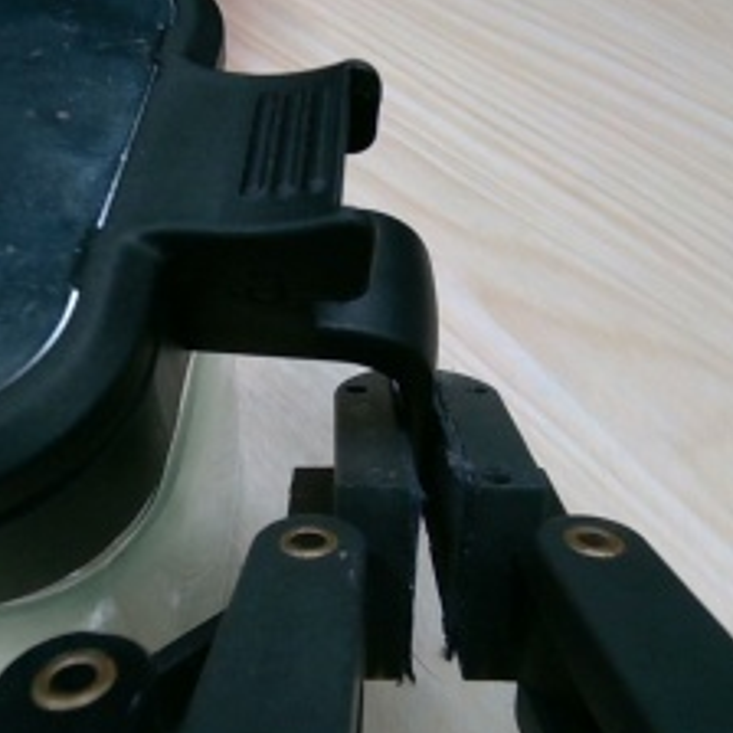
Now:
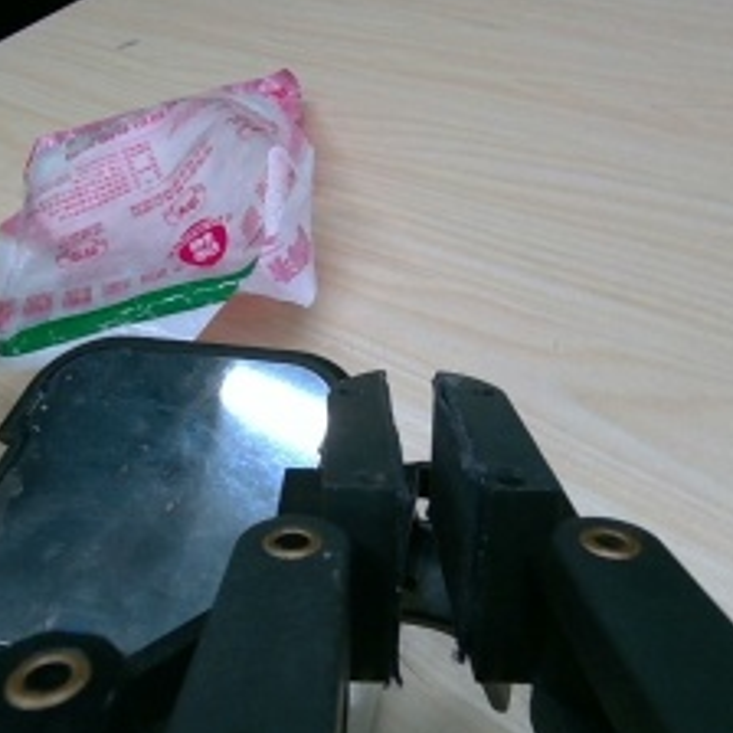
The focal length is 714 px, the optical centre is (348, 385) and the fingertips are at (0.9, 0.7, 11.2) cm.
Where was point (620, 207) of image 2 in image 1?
[613, 94]
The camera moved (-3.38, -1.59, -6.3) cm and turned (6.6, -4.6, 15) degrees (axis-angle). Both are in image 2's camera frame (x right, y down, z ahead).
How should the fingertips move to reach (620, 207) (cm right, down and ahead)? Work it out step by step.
Match in image 1: (613, 94)
Lens distortion: small
Corrected for the turn = (613, 94) rotated by (-6.6, 4.6, -15) degrees = (592, 114)
Parallax in y = 114 - 207 = -93 px
Pixels from centre = 114 - 385 = -271 px
Depth = (focal length * move down - pixels from centre * move ahead) / parallax = (714 * (-1.59) - (-271) * (-6.3)) / (-93) = (-1135.26 - 1707.3) / (-93) = -2842.56 / (-93) = 30.6 cm
Right of the camera = (x - centre x) * depth / focal length = (620 - 348) * 30.6 / 714 = 11.7 cm
Down from the camera = (y - centre y) * depth / focal length = (207 - 385) * 30.6 / 714 = -7.6 cm
Offset = (right, down, depth) - fingertips = (11.7, -7.6, 30.6) - (0.9, 0.7, 11.2) = (10.8, -8.3, 19.4) cm
Between the fingers? no
